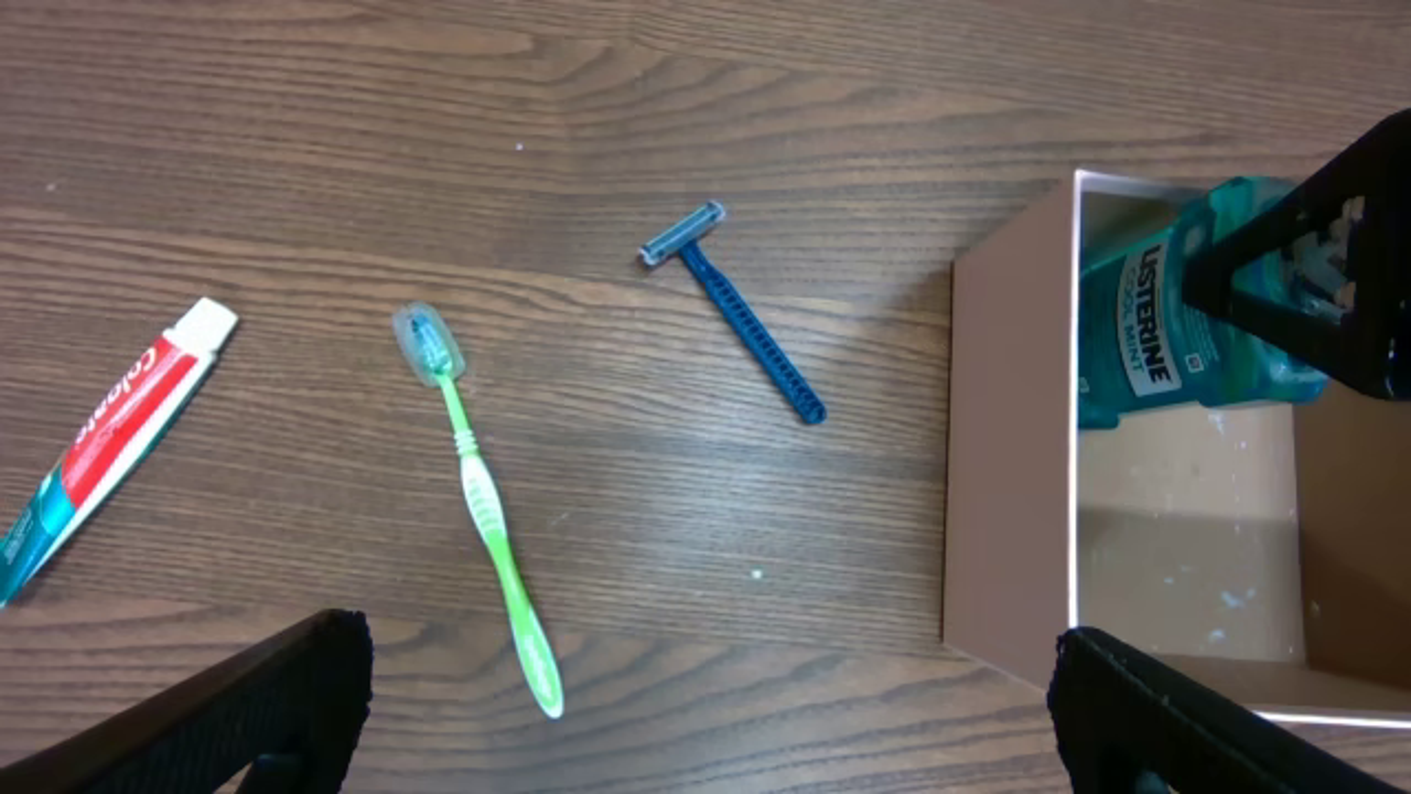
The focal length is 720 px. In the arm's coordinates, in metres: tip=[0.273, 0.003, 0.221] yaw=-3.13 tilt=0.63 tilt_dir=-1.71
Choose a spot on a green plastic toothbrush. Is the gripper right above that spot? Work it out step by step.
Green plastic toothbrush: pixel (424, 338)
Going straight down, the gripper lands at: (651, 556)
Error right in the picture ≈ -0.098 m
Error up in the picture ≈ 0.092 m
Picture right, in the arm's axes = (cos(yaw), sin(yaw)) = (cos(-3.13), sin(-3.13)) = (-1.000, -0.012)
Picture up, in the arm's axes = (-sin(yaw), cos(yaw)) = (0.012, -1.000)
Move = error right × picture right + error up × picture up = -0.098 × (-1.000, -0.012) + 0.092 × (0.012, -1.000) = (0.099, -0.091) m
Target = tip + move = (0.273, 0.003) + (0.099, -0.091) = (0.372, -0.088) m
Length of the move = √(0.099² + (-0.091)²) = 0.134 m
Lined up (within 0.02 m)? 0.134 ≥ 0.02, so no
